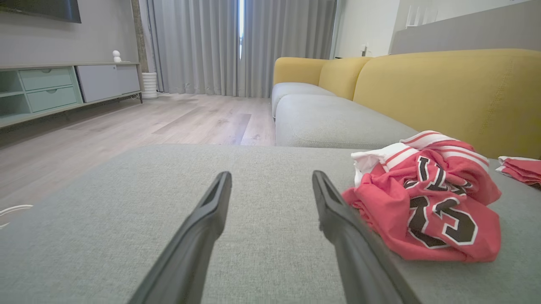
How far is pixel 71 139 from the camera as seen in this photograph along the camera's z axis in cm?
143.9

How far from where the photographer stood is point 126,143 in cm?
143.6

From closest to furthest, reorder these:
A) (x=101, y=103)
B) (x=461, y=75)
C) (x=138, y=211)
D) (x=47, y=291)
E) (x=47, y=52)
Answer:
(x=47, y=291) < (x=138, y=211) < (x=461, y=75) < (x=47, y=52) < (x=101, y=103)

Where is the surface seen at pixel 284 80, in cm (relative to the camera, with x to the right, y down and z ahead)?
(19.6, -110.5, 280.0)

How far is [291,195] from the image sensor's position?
0.298 meters

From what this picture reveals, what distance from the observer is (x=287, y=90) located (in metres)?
1.903

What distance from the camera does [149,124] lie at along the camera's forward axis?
1.871 metres

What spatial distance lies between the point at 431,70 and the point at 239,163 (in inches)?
38.01

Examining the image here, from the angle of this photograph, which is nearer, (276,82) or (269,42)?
(276,82)

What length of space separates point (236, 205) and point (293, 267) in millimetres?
110

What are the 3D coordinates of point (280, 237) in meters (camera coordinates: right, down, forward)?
(0.011, 0.086, 0.231)

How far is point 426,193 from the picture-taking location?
207mm

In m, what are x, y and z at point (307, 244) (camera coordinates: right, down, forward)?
(0.041, 0.092, 0.225)

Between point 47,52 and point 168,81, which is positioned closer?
point 47,52

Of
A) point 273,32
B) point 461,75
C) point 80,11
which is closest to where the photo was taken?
point 461,75

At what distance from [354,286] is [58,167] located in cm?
155.7

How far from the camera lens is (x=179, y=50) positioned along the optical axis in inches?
134.53

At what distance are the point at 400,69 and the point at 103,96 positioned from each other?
2.534 metres

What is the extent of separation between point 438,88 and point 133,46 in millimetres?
3565

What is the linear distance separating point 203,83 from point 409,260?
12.966 feet

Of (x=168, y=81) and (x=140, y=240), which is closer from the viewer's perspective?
(x=140, y=240)

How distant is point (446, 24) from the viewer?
3.695 ft

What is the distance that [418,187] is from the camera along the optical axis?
0.212 metres
